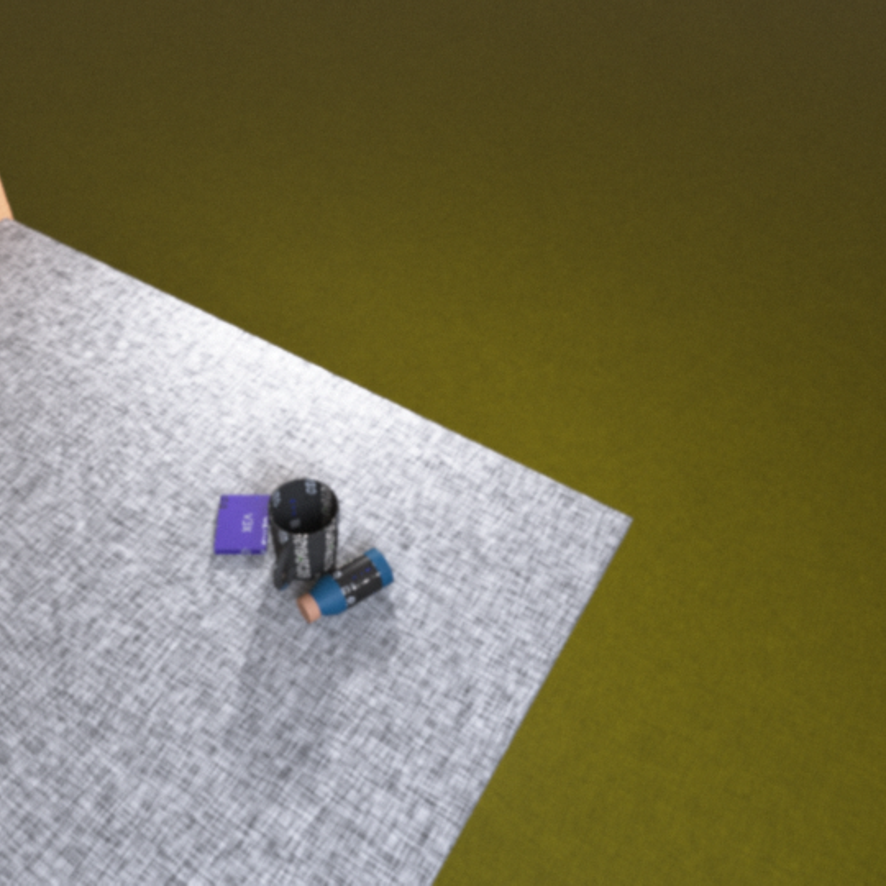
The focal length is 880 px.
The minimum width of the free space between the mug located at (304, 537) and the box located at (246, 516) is 0.011 m.
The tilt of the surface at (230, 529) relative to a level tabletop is 0°.
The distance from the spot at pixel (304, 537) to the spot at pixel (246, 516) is 0.140 m.
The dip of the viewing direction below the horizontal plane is 50°.
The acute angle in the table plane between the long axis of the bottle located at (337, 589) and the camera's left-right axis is 37°.
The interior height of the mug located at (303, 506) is 0.094 m.
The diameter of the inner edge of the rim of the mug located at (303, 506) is 0.075 m.
